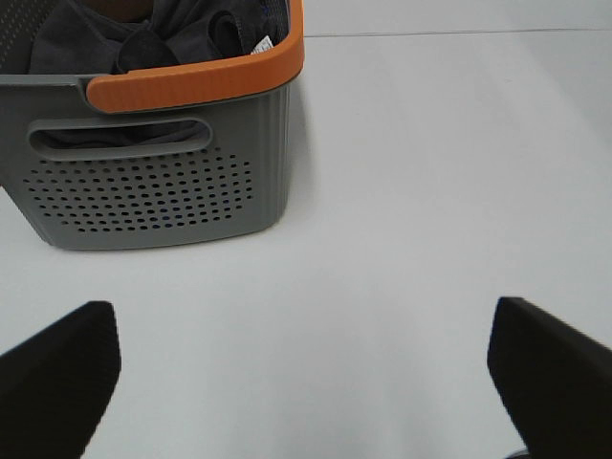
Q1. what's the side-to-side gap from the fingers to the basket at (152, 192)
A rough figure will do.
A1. 117 millimeters to the left.

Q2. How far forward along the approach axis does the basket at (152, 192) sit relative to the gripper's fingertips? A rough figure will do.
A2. About 258 millimeters.

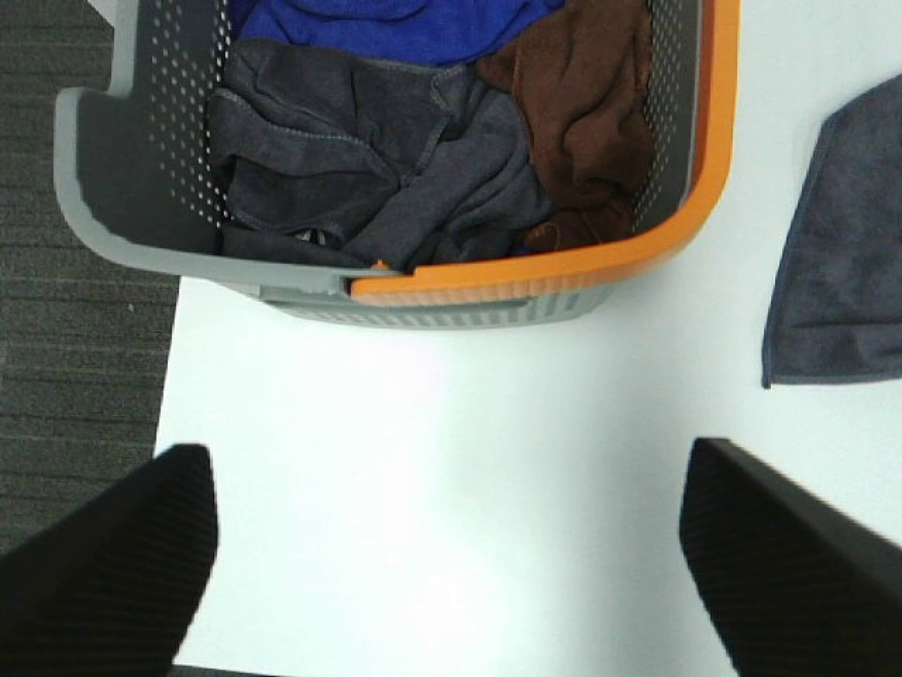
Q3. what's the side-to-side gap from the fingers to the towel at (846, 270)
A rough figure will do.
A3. 250 millimeters to the right.

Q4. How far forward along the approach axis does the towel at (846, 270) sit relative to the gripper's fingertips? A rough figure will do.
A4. About 307 millimeters.

